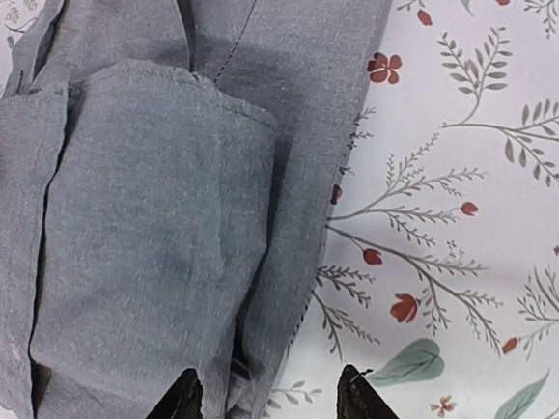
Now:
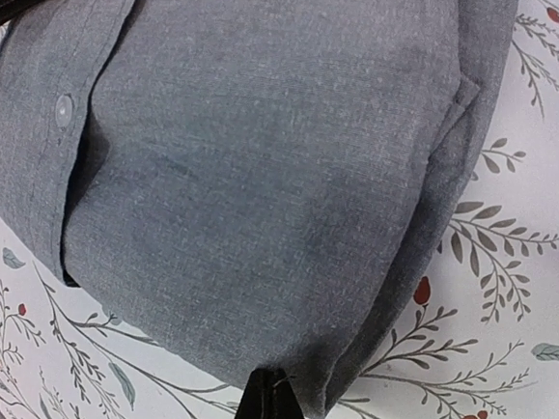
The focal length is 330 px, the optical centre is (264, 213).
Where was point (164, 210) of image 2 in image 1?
out of view
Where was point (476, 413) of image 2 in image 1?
out of view
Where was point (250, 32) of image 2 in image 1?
[105, 339]
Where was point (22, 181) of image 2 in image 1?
[1, 376]
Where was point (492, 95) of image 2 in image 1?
[275, 371]
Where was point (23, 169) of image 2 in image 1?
[0, 368]
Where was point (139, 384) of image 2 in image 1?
out of view
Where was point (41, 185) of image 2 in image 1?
[15, 387]
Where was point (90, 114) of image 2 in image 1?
[33, 356]
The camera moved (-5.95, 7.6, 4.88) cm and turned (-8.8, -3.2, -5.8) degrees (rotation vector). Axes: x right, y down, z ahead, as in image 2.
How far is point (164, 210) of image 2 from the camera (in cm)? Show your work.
Same point in image 1: out of view, so can't triangulate
Depth ≈ 9.9 cm
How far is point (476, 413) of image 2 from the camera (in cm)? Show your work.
Same point in image 1: out of view, so can't triangulate
Depth ≈ 8.8 cm
